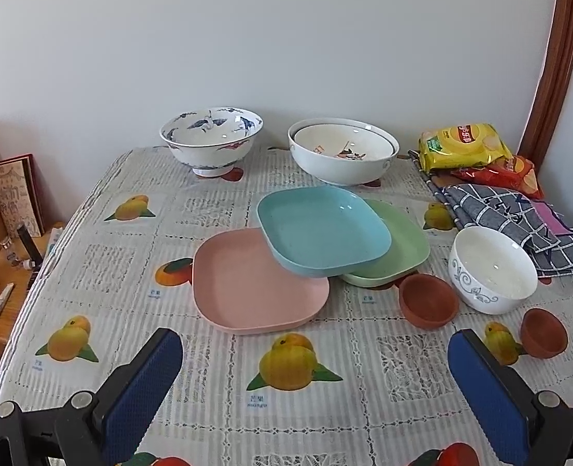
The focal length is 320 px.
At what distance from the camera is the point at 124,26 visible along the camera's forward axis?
0.484 meters

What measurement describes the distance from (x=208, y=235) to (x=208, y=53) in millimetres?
375

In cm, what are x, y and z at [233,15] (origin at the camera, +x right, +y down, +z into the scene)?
(-10.9, -41.0, 49.6)

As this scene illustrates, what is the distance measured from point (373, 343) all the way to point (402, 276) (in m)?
0.093

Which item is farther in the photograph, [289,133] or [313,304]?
[289,133]

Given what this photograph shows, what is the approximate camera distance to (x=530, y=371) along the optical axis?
0.260 metres

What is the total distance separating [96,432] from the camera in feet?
0.187

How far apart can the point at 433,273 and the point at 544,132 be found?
587mm

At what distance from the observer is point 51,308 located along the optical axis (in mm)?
309

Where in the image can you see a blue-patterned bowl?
(213, 140)

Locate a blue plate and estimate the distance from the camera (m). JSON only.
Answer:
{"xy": [324, 233], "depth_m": 0.383}

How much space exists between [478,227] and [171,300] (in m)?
0.392

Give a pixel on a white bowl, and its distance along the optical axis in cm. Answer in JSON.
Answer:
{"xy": [492, 269], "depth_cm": 35.6}

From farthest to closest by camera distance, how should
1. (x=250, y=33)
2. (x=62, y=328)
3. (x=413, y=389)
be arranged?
1. (x=250, y=33)
2. (x=62, y=328)
3. (x=413, y=389)

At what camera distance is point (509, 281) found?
0.335m

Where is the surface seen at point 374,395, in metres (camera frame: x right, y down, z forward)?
(0.080, 0.151, 0.261)

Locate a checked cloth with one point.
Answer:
(518,223)

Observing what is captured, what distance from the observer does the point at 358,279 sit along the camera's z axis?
339mm

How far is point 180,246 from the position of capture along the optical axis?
40.5 cm

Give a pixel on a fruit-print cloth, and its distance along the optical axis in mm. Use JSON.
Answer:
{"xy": [301, 399], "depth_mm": 259}

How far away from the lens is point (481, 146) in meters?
0.508

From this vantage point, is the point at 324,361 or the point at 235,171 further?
the point at 235,171

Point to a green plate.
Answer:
[397,251]
